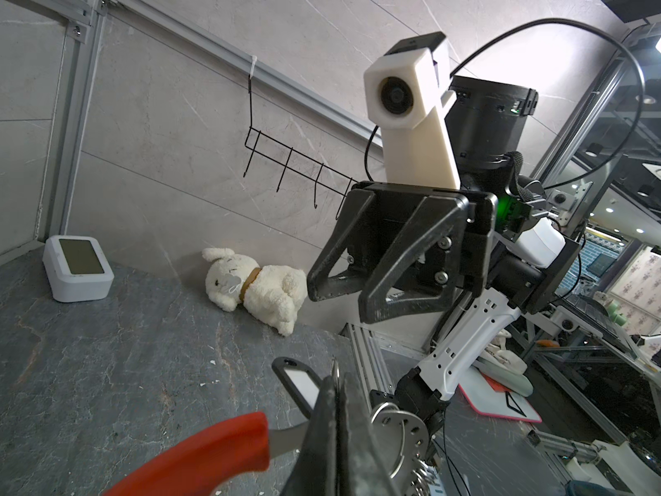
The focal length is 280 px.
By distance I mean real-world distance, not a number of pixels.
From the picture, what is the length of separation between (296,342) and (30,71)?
663mm

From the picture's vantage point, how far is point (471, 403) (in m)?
0.755

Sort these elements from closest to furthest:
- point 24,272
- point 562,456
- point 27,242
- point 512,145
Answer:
point 512,145, point 24,272, point 27,242, point 562,456

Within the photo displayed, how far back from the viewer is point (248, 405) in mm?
489

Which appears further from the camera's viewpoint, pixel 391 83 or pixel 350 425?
pixel 391 83

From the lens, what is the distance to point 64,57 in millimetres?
503

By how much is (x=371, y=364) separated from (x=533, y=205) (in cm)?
57.4

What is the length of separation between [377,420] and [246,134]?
574 millimetres

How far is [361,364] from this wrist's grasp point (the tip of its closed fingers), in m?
0.653

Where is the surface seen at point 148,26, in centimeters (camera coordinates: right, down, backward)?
(-34.2, -39.2, -52.0)

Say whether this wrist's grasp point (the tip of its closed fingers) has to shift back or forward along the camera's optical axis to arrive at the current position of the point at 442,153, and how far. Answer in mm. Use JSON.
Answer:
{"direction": "forward", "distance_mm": 61}

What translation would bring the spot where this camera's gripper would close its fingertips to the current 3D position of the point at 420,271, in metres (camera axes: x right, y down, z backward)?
(0.049, -0.034, -0.064)

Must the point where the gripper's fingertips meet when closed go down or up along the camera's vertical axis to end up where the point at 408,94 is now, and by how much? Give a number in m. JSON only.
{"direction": "up", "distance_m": 0.119}

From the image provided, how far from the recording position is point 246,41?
1.775 feet

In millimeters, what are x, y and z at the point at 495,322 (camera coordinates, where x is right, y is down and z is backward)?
(268, 111, -444)

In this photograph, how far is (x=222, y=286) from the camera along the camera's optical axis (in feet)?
2.102

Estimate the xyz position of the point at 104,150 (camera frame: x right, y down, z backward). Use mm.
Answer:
(-476, -193, -596)

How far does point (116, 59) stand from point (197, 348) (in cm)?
54.1

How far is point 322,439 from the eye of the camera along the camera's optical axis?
7.0 centimetres

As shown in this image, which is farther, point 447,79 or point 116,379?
point 116,379

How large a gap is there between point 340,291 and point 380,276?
4.3 centimetres

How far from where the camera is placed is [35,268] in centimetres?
53.3

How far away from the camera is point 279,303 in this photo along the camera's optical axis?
0.631 meters

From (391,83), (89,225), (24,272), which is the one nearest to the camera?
(391,83)

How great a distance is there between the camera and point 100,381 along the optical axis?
423mm

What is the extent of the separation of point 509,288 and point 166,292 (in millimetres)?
675

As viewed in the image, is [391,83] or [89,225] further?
[89,225]
